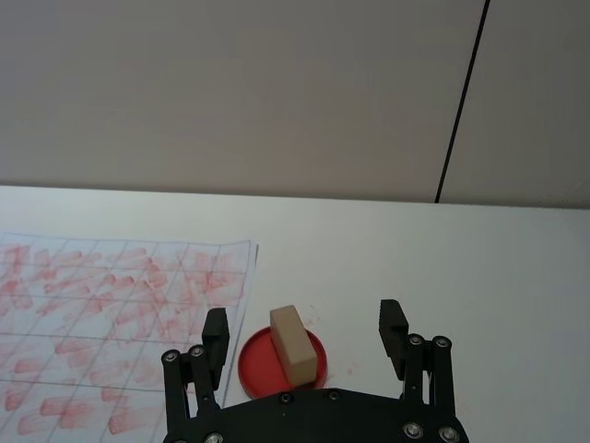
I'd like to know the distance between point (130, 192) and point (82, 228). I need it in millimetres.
74 millimetres.
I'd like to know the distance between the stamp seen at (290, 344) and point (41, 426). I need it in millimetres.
180 millimetres.
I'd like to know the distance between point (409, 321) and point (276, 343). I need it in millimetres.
122 millimetres.
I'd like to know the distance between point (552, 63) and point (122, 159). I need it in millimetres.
479 millimetres.
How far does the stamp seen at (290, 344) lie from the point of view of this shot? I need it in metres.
0.243 metres.
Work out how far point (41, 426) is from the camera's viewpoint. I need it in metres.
0.245 metres.
